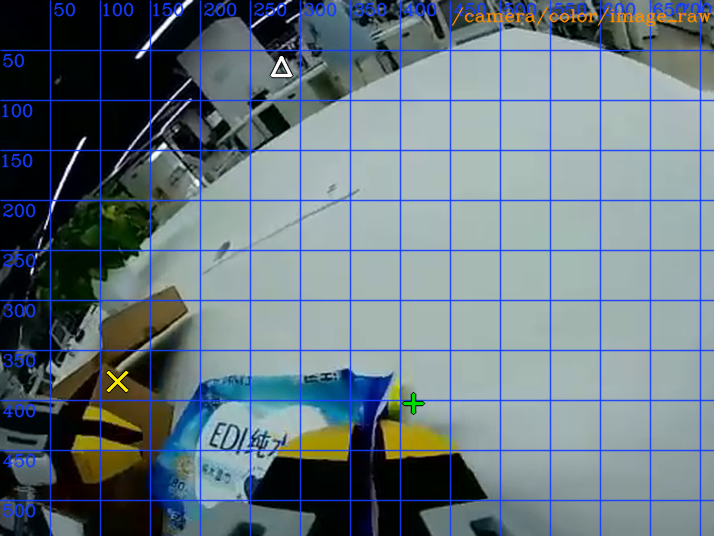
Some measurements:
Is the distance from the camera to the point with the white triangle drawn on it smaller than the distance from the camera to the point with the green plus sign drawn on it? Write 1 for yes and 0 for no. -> 0
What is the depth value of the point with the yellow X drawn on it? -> Looks like 0.23 meters.
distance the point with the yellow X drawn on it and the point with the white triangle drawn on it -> Straight line: 5.87 meters.
